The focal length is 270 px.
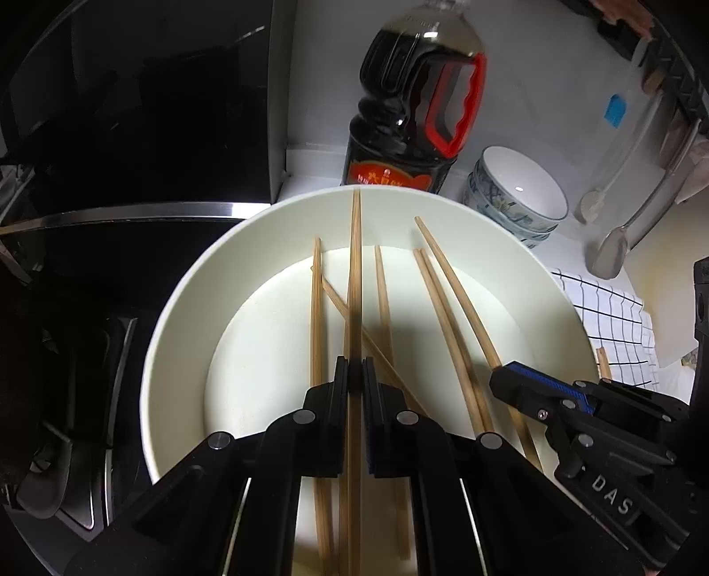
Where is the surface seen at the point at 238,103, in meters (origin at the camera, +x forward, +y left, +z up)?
(0.167, 0.096, 0.158)

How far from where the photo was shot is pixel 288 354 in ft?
0.570

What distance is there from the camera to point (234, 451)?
0.062 m

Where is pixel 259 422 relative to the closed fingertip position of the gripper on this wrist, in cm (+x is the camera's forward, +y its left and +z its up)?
(1.7, 5.9, -4.3)

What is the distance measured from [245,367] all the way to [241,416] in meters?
0.032

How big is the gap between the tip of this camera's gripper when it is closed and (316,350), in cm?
5.1

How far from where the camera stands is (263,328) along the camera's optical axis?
0.179 m

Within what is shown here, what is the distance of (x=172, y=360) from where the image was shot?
118mm

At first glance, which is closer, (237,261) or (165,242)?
(237,261)

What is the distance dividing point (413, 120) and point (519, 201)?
4.84 inches

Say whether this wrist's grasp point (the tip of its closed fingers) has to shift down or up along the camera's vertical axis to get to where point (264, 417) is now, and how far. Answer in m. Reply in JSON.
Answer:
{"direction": "down", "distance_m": 0.040}

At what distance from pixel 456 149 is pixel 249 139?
17.8 cm

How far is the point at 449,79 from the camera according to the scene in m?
0.146

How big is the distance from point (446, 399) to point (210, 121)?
11.62 inches

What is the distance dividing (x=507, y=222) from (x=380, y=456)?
0.252 metres

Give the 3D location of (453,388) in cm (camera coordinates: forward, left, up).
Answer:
(17.9, -7.1, -6.6)

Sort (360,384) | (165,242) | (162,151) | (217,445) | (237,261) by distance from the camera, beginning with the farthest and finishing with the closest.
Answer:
(165,242) → (162,151) → (237,261) → (360,384) → (217,445)

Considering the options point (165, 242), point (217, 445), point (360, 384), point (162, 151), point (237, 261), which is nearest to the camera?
point (217, 445)

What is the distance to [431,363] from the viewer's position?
7.33 inches

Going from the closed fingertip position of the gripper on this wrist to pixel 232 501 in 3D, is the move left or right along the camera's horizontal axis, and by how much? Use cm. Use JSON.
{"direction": "left", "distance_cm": 3.3}

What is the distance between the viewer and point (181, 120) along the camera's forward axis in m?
0.168

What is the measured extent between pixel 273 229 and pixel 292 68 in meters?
0.194

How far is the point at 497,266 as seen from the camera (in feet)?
0.692

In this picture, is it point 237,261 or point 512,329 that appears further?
point 512,329

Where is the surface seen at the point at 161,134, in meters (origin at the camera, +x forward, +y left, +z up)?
(0.175, 0.184, 0.153)

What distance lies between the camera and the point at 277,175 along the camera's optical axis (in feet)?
0.872
